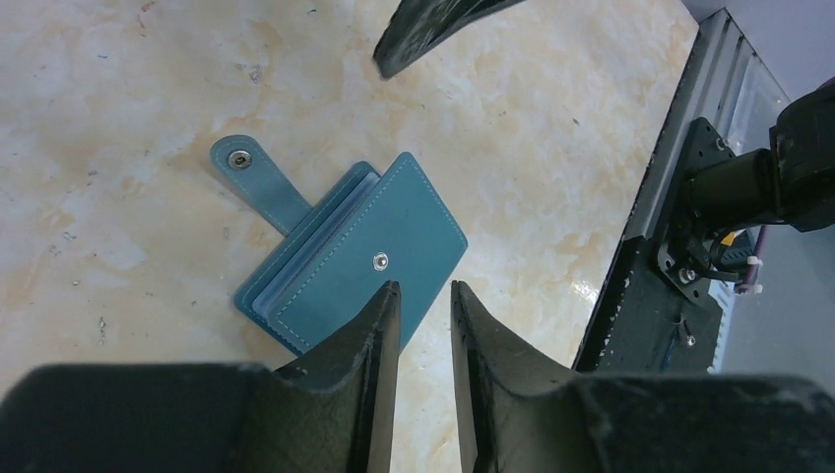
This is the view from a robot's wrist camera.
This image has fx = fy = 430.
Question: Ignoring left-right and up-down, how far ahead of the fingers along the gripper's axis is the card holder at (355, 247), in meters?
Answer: Approximately 0.037 m

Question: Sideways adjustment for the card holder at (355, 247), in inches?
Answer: Left by 1.2 in

